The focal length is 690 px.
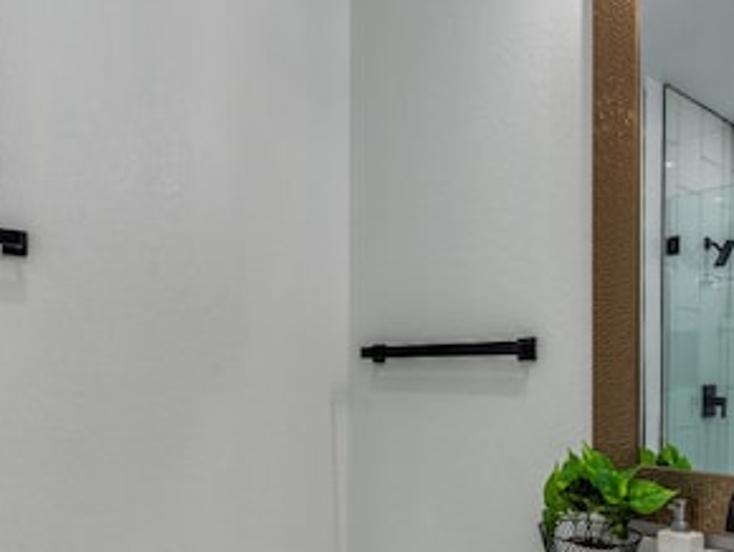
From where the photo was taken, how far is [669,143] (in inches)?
49.2

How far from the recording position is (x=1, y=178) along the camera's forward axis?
1415 mm

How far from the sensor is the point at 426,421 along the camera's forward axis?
5.29ft

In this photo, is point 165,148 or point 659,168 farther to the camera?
point 165,148

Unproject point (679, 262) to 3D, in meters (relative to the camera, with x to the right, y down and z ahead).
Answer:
(0.55, -0.02, 1.22)

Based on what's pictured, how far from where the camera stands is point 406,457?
65.2 inches

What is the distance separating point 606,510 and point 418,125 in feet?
3.31

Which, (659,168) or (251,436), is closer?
(659,168)

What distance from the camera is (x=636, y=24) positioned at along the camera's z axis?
131 cm

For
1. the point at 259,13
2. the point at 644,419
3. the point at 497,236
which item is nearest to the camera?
the point at 644,419

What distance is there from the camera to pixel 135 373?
4.97 feet

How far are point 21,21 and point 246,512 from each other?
3.75 ft

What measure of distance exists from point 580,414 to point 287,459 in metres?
0.78

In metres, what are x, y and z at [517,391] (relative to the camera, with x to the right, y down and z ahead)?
(0.32, 0.25, 1.42)

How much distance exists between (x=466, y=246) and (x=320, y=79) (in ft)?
2.18

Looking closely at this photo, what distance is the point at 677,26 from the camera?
127 centimetres

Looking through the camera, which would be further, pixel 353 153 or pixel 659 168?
pixel 353 153

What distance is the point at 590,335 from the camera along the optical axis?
129 centimetres

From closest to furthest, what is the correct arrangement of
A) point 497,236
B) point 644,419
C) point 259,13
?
point 644,419
point 497,236
point 259,13

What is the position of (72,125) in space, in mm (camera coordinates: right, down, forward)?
(-601, -294, 1509)

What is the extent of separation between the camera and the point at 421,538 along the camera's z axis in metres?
1.58

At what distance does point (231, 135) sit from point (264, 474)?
823 millimetres

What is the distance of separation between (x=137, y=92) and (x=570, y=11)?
915 millimetres
